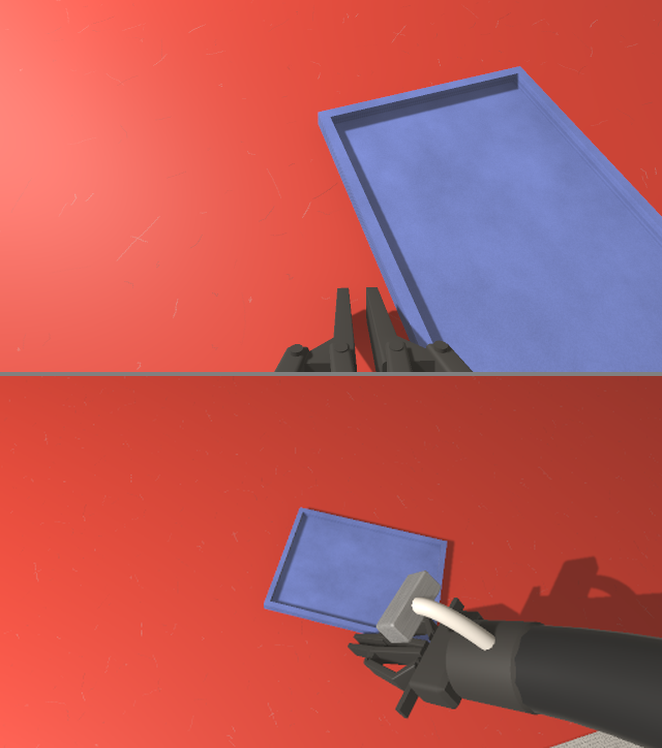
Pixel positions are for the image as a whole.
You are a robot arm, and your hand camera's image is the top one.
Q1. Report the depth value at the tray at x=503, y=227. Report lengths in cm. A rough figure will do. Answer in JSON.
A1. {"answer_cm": 19}

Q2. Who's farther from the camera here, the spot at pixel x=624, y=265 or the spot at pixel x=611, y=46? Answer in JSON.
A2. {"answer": "spot at pixel x=611, y=46"}

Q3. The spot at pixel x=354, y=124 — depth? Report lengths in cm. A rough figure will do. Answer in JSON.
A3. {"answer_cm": 23}

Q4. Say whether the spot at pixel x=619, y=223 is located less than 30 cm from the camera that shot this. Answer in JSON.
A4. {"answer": true}

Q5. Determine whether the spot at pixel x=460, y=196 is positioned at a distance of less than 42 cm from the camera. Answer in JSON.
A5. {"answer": true}

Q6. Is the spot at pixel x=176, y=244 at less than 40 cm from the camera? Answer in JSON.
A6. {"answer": true}

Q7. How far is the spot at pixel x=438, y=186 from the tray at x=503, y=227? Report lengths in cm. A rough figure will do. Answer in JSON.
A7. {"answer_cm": 4}

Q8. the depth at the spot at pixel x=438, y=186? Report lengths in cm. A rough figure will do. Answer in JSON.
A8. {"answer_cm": 20}

